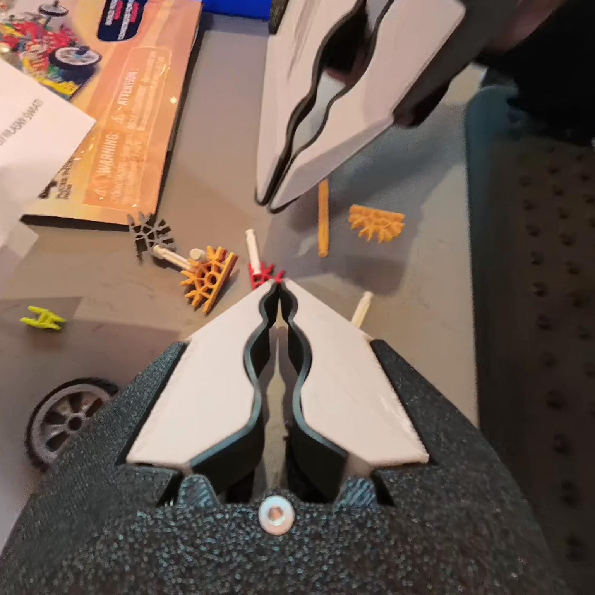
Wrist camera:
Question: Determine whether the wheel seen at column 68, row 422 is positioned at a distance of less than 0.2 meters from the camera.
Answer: yes

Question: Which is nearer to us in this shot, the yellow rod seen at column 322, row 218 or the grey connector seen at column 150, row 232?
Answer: the grey connector

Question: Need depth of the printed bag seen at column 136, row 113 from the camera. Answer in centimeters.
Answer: 22.2 centimeters

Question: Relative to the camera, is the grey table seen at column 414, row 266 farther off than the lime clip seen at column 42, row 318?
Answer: yes

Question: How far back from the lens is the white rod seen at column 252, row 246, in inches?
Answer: 7.9 inches

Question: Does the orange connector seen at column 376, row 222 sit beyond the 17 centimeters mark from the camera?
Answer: yes

